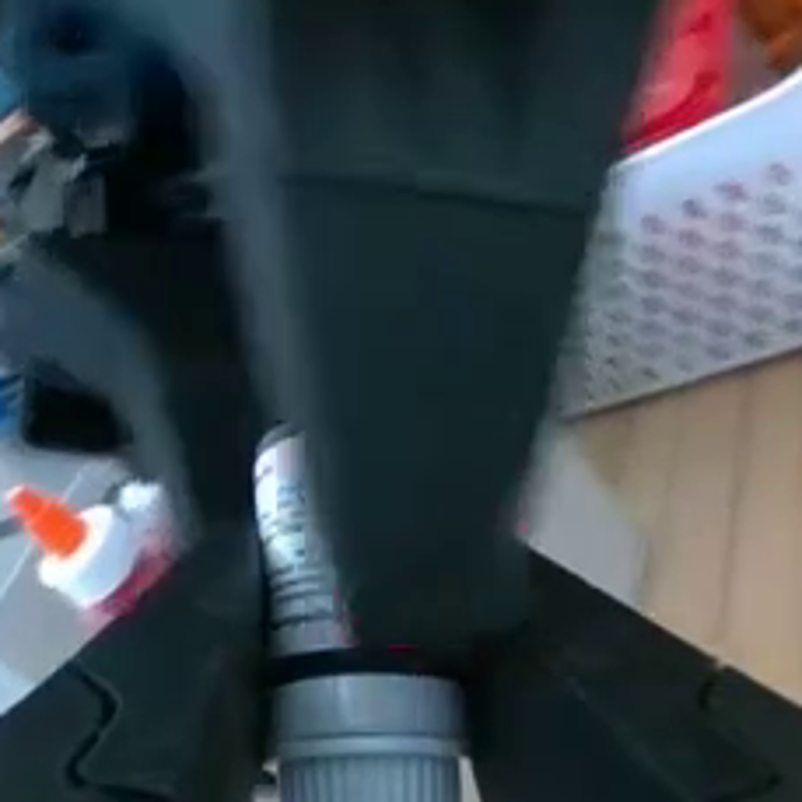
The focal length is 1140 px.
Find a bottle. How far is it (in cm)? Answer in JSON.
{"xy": [103, 541], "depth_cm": 33.5}
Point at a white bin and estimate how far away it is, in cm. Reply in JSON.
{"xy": [782, 222], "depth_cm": 28.2}
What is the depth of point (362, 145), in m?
0.090
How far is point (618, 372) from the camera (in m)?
0.342
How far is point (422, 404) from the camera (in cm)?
8.6
